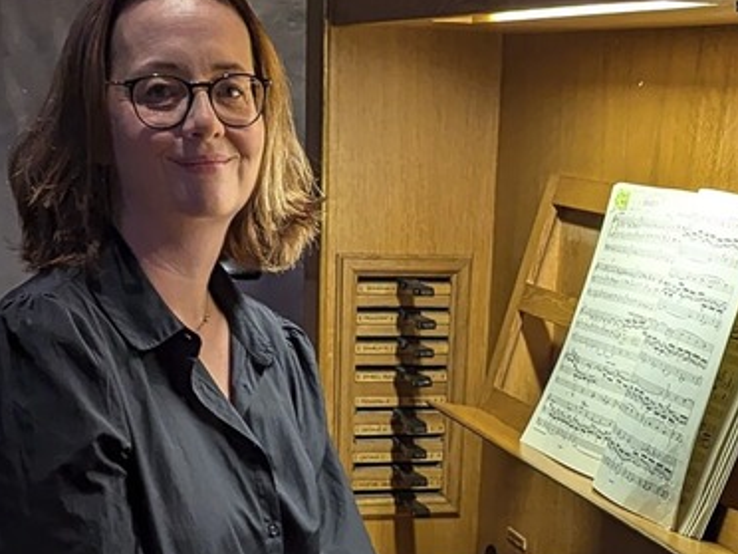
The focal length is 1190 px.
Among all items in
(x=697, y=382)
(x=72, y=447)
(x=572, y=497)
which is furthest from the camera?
(x=572, y=497)

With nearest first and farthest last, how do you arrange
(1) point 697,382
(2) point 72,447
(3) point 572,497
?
(2) point 72,447 → (1) point 697,382 → (3) point 572,497

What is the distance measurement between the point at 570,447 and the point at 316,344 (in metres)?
0.56

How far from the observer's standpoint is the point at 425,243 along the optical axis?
2.04 meters

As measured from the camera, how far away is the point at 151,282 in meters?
1.32

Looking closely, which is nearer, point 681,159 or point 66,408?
point 66,408

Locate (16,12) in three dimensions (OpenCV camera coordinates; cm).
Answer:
(-67, -50, 231)

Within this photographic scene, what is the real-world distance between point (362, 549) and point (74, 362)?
516mm

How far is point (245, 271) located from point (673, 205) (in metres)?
0.56

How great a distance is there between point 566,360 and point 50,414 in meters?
0.77

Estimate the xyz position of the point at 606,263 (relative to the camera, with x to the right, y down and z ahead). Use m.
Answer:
(0.33, -0.02, 1.61)

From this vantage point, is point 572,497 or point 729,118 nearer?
point 729,118

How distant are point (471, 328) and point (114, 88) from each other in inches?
37.4

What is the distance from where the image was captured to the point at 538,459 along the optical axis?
1655 mm

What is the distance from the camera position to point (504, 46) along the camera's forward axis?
2.02m

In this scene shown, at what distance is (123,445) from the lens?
120 centimetres

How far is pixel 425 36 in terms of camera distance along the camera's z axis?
198 cm

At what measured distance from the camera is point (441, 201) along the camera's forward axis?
2030 millimetres

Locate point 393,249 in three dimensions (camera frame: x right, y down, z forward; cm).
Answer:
(4, -5, 202)

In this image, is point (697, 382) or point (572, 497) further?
point (572, 497)

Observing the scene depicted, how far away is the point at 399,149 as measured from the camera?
1991mm

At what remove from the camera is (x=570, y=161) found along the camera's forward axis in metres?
1.83

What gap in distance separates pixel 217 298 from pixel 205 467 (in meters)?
0.24
